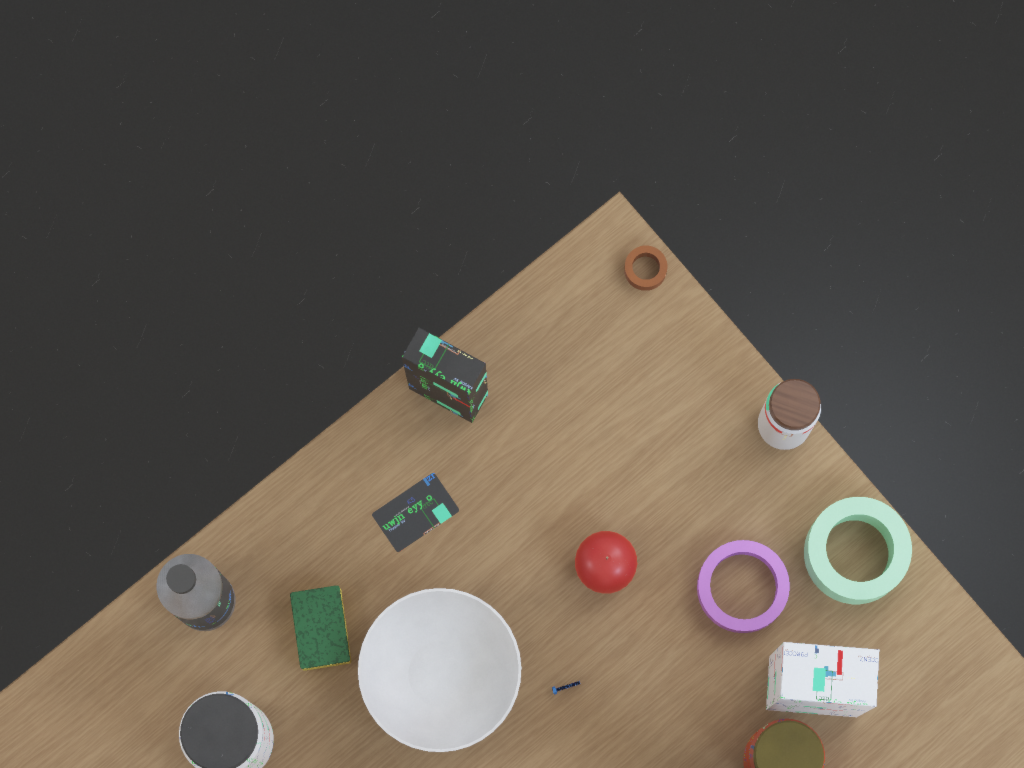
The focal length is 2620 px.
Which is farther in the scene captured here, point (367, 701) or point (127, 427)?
point (127, 427)

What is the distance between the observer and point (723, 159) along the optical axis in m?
4.028

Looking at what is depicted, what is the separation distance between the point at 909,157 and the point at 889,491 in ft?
1.709

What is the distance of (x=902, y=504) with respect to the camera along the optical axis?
3.924 m

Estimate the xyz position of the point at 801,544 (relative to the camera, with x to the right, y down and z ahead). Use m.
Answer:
(0.328, 0.182, 2.964)

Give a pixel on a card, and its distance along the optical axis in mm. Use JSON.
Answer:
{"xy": [415, 512], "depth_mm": 2973}

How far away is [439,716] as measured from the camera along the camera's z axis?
292.3cm

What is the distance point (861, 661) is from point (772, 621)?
0.582 feet

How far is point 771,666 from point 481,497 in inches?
14.90

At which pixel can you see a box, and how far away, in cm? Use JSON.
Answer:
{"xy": [822, 679], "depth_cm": 276.5}

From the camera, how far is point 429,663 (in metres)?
2.937

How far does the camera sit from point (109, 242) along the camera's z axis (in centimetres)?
400.9

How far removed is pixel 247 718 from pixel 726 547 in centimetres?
57.2

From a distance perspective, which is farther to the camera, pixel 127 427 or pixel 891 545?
pixel 127 427

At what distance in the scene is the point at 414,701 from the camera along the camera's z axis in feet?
9.605

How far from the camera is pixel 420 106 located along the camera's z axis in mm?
4048

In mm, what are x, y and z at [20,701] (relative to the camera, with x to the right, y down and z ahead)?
(-551, 356, 2936)

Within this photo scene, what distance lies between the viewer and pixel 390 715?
9.514 ft
